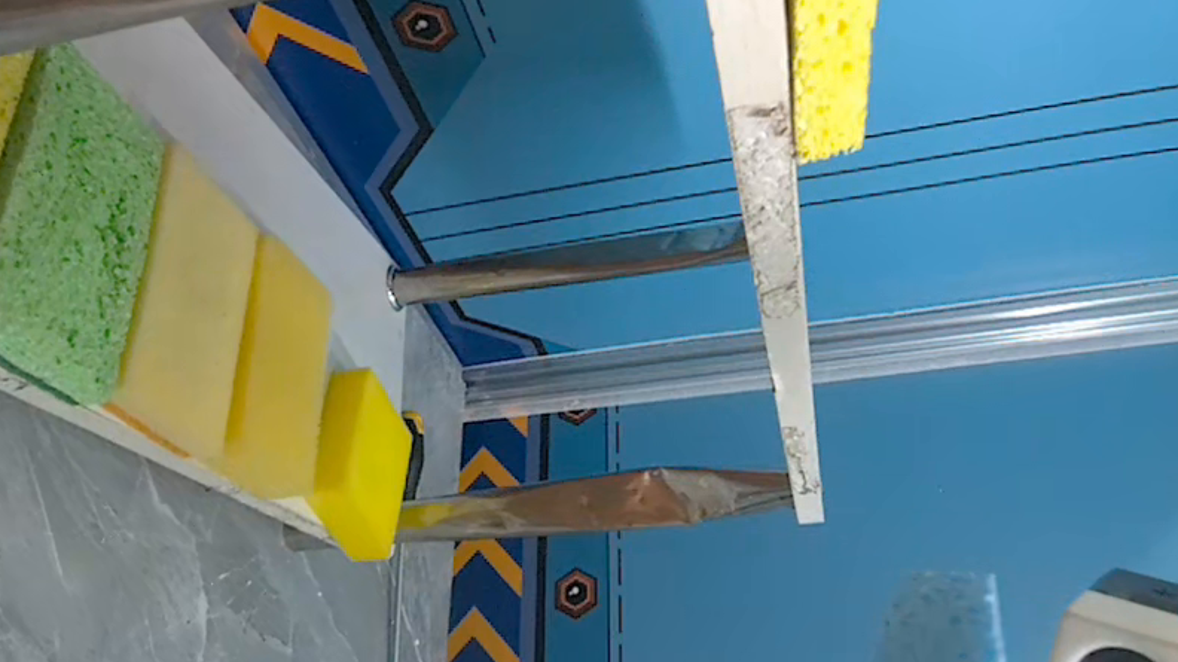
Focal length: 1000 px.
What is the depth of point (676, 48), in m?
0.731
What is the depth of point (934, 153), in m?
0.820
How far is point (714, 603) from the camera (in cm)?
95.5
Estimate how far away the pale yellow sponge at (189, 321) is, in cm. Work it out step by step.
Physical size ≈ 11.4 cm
Edges: (162, 442), (220, 189)
Size in the image = √((220 − 162)² + (442 − 189)²) = 260 px
Depth = focal length × physical size ÷ size in the image = 1000 × 11.4 ÷ 260 = 43.8 cm
